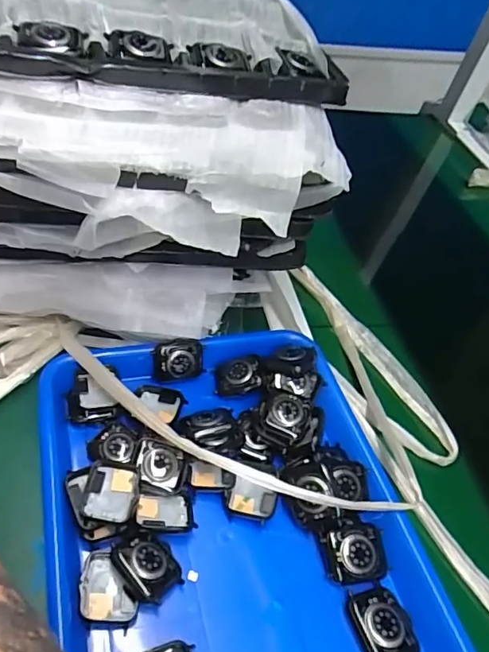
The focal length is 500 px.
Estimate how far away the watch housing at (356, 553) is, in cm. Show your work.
Opposite edges: (319, 552), (384, 552)
Physical size ≈ 4.6 cm
Size in pixels = 384 - 319 = 65 px
Depth = focal length * physical size / size in pixels = 500 * 4.6 / 65 = 35.4 cm
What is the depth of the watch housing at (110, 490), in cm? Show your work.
Opposite edges: (110, 466), (110, 523)
Physical size ≈ 4.1 cm
Size in pixels = 523 - 466 = 57 px
Depth = focal length * physical size / size in pixels = 500 * 4.1 / 57 = 36.0 cm
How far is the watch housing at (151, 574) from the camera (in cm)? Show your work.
Opposite edges: (126, 539), (160, 601)
Physical size ≈ 4.7 cm
Size in pixels = sqrt((160 - 126)^2 + (601 - 539)^2) = 71 px
Depth = focal length * physical size / size in pixels = 500 * 4.7 / 71 = 33.1 cm
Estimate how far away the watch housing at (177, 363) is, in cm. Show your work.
Opposite edges: (153, 360), (202, 360)
Physical size ≈ 4.4 cm
Size in pixels = 202 - 153 = 49 px
Depth = focal length * physical size / size in pixels = 500 * 4.4 / 49 = 44.9 cm
